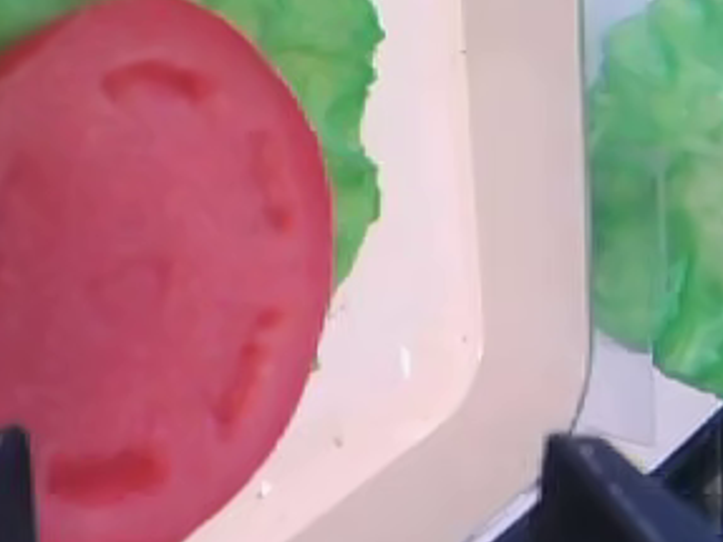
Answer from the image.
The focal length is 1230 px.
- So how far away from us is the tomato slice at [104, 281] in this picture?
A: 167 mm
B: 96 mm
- A
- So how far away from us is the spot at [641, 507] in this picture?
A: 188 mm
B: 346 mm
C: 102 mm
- C
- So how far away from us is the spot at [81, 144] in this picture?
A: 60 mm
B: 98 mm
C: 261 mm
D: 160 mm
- D
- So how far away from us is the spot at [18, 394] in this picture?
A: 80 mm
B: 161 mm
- B
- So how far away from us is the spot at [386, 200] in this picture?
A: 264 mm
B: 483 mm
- A
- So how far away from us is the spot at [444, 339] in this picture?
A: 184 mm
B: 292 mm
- B
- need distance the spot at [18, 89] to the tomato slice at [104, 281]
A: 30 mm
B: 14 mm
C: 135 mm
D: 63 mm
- A
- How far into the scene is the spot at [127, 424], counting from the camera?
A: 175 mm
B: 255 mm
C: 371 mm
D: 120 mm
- A
